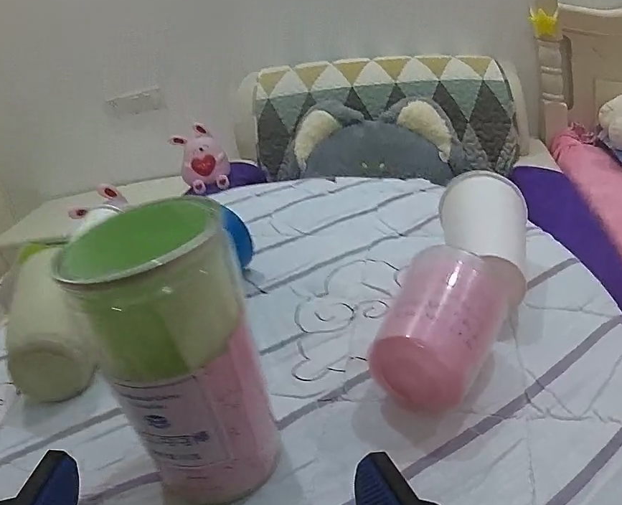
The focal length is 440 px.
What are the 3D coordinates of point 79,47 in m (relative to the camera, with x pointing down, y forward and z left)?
(-0.783, 1.316, 0.762)

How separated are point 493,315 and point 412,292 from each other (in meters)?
0.046

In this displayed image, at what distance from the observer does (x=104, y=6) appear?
121.6 centimetres

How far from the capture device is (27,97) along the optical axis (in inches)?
57.53

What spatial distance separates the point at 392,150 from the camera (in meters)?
0.932

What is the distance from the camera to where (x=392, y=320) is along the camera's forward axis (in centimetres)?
21.6

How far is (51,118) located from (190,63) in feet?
2.213

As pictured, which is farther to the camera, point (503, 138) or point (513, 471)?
point (503, 138)

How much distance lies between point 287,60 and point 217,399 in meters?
1.238

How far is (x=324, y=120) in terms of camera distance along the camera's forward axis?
3.307 feet

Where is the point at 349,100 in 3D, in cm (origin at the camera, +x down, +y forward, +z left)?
(-37.9, 105.6, -10.8)

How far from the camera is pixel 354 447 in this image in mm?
205

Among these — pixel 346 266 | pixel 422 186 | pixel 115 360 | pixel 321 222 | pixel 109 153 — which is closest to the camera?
pixel 115 360

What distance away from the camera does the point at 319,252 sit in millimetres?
383

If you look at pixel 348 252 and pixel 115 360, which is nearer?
pixel 115 360

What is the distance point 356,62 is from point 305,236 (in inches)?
34.39

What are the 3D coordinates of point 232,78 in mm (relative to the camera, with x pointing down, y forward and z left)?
(-550, 1295, 217)

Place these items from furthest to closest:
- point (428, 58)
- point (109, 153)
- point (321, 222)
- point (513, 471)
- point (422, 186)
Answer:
point (109, 153)
point (428, 58)
point (422, 186)
point (321, 222)
point (513, 471)

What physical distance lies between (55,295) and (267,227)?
22.3 centimetres

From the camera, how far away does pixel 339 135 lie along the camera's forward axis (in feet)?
3.206

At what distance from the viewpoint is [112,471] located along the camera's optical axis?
0.663 ft

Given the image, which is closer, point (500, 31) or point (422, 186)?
point (422, 186)

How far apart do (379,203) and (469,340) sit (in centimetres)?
26.9
